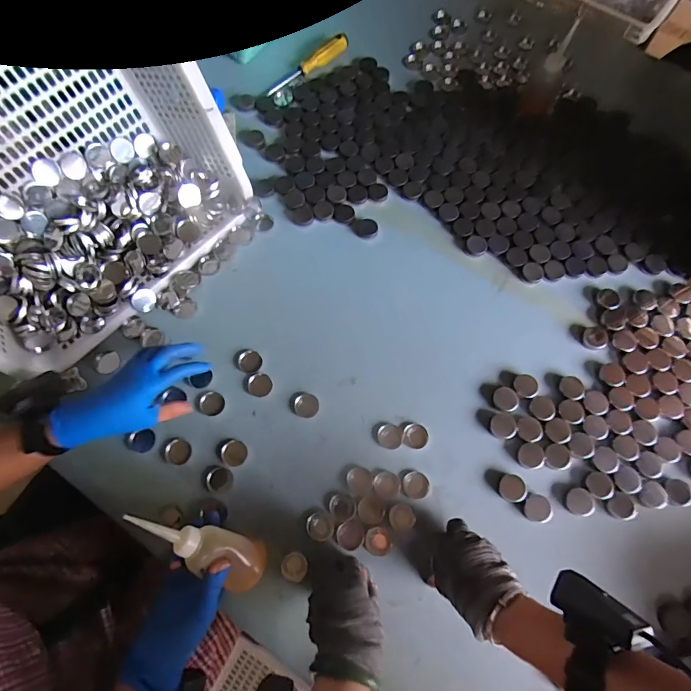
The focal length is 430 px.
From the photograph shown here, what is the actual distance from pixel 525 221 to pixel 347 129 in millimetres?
350

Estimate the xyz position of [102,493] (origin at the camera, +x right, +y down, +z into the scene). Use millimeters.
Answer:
(-312, 190, 553)

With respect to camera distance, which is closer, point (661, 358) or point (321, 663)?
point (321, 663)

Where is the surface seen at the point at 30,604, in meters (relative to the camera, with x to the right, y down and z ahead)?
(-0.382, 0.313, 0.520)

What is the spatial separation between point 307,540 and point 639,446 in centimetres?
47.0

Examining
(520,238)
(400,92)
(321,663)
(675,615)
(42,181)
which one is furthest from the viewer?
(400,92)

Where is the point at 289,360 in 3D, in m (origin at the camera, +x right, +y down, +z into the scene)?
(-0.081, 0.022, 0.621)

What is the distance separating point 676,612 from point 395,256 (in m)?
0.588

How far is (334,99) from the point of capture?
789 mm

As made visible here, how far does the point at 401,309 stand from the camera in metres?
0.651

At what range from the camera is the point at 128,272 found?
649mm

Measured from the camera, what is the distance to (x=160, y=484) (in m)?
0.560

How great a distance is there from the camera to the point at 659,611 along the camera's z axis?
0.528 meters

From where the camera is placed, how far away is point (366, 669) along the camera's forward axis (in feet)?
1.341

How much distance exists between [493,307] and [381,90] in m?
0.467

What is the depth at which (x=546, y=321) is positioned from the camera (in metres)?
0.665

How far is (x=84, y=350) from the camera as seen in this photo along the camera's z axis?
615mm

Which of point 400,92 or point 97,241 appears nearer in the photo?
point 97,241

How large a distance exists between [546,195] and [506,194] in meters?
0.066

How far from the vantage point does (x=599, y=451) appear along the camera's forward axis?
22.84 inches

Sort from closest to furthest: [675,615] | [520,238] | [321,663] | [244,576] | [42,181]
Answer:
[321,663], [244,576], [675,615], [42,181], [520,238]

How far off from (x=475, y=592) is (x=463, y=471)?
153 mm
